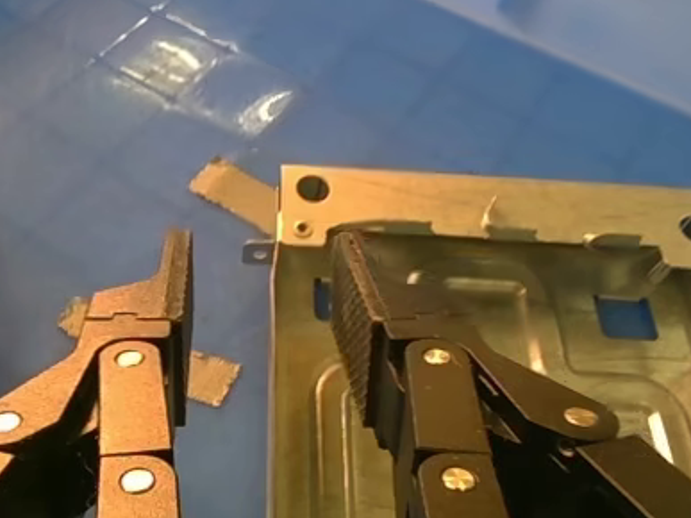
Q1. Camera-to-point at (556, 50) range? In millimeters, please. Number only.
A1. 300

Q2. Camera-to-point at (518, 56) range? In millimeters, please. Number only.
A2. 301

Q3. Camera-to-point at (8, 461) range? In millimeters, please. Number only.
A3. 83

